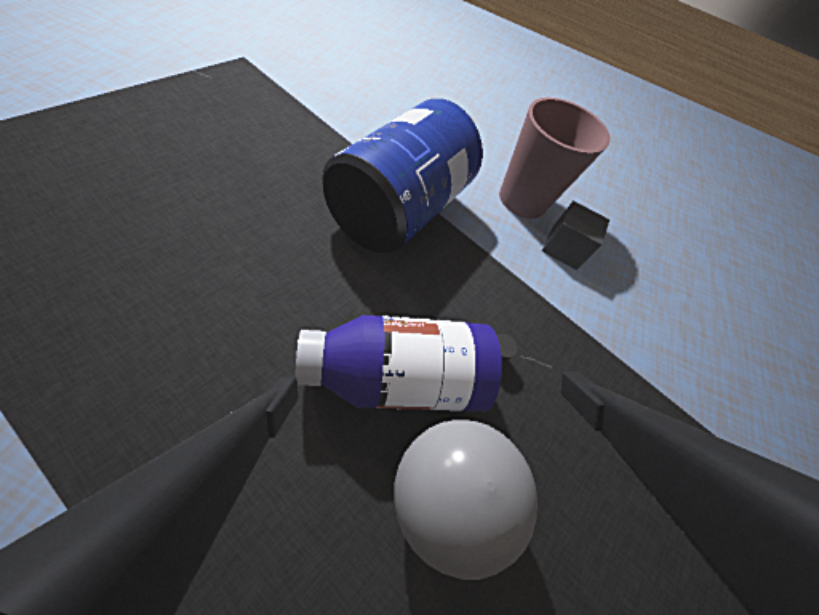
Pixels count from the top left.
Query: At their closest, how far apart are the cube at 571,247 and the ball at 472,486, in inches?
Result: 7.1
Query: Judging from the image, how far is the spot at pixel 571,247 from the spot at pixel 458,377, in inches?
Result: 7.0
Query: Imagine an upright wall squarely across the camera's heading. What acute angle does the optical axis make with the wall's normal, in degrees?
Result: 57
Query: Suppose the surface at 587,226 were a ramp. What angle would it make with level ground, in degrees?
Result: 1
